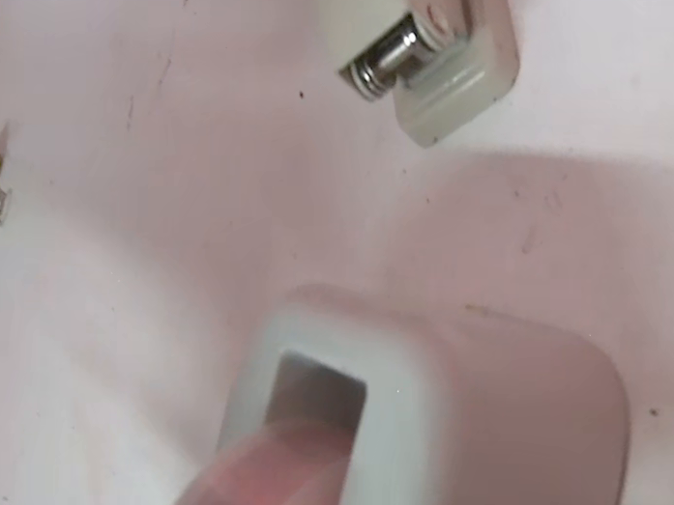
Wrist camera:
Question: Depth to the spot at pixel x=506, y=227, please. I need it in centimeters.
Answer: 14.1 centimeters.

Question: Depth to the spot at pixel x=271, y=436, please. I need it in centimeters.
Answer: 11.2 centimeters.

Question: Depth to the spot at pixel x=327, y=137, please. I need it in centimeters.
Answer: 20.2 centimeters.

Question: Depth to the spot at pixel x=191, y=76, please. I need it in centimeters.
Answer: 28.2 centimeters.

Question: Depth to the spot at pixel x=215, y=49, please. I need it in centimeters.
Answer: 27.3 centimeters.

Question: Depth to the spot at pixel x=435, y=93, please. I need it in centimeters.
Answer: 15.7 centimeters.

